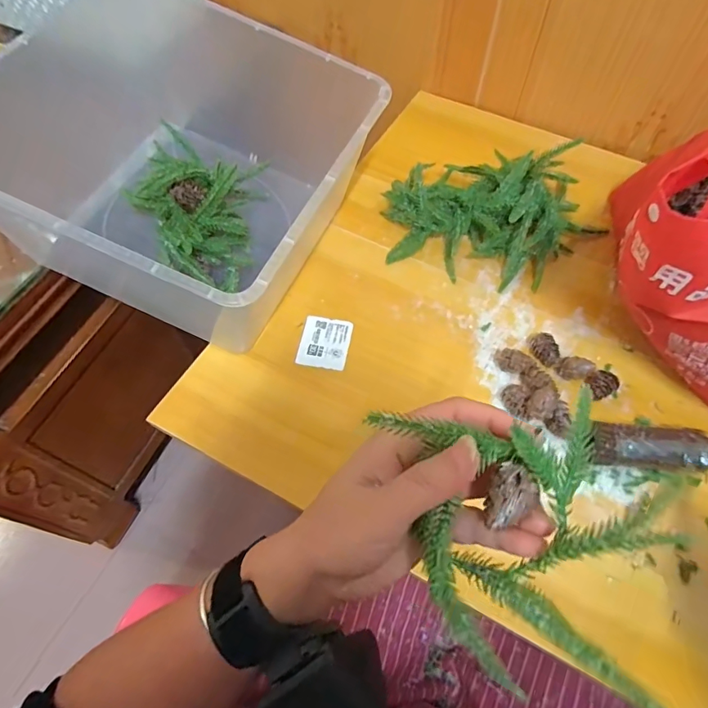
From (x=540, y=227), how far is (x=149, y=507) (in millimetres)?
860

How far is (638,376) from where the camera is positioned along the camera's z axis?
451 mm

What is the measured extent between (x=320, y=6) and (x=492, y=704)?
879 mm

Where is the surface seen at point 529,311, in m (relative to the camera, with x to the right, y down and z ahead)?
(0.187, -0.044, 0.490)

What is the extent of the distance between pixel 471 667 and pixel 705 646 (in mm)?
183

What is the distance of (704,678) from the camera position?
1.070ft

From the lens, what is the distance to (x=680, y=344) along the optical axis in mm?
382

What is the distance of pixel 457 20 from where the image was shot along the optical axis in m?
0.615

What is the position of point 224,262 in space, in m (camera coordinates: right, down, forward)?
(-0.135, -0.095, 0.492)

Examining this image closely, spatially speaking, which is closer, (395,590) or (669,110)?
(395,590)

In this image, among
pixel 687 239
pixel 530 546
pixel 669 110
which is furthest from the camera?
pixel 669 110

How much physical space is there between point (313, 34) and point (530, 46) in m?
0.330

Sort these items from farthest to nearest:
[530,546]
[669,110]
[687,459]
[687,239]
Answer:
[669,110], [687,459], [687,239], [530,546]

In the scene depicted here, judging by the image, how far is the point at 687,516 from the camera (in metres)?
0.383

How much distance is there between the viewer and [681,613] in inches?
13.65

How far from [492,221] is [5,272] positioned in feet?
1.673

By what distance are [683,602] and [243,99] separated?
2.825ft

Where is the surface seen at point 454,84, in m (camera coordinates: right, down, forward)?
(0.145, -0.382, 0.679)

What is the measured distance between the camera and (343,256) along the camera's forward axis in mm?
529

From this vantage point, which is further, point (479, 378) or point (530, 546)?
point (479, 378)

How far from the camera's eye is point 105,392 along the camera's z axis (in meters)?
0.678

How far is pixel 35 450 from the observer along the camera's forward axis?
0.597 m
